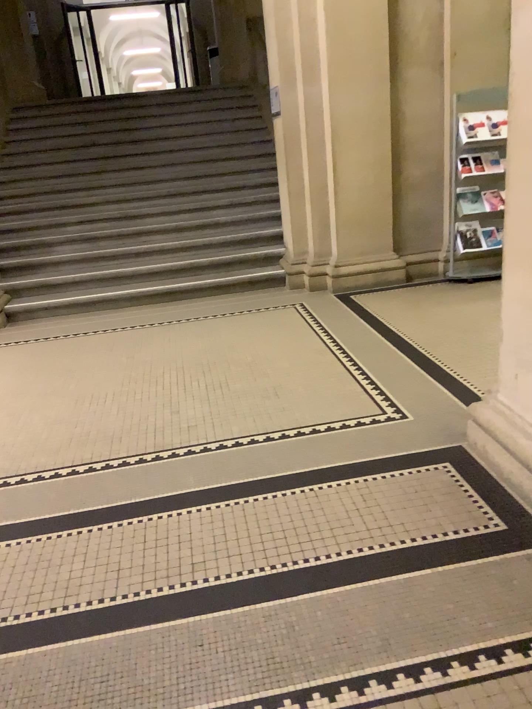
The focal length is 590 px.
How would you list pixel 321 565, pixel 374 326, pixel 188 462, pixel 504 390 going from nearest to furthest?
1. pixel 321 565
2. pixel 504 390
3. pixel 188 462
4. pixel 374 326

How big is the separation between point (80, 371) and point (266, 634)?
109 inches

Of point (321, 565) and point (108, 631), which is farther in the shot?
point (321, 565)

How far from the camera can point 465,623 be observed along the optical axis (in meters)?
1.74

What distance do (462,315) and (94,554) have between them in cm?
330

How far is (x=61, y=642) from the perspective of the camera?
1.83 metres

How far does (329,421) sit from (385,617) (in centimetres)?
133

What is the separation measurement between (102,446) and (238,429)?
27.8 inches

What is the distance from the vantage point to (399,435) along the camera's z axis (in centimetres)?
284

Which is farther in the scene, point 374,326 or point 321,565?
point 374,326

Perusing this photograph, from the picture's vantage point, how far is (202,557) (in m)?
2.14

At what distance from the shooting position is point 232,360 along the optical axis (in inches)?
159

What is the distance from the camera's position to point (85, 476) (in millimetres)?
2770

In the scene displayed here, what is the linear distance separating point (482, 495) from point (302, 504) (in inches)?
27.9

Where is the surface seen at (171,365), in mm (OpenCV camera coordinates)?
(-642, 130, 4062)

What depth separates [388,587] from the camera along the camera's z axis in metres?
1.91

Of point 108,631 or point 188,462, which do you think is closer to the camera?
point 108,631

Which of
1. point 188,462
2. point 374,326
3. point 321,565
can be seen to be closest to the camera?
point 321,565

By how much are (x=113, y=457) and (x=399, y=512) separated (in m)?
1.43

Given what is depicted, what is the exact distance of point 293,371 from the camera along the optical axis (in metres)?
3.74

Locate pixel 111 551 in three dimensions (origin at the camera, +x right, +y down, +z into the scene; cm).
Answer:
(-58, 77, 222)

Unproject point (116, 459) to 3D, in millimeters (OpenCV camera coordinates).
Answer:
(-730, 556, 2891)

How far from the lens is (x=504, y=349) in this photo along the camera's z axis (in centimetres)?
239
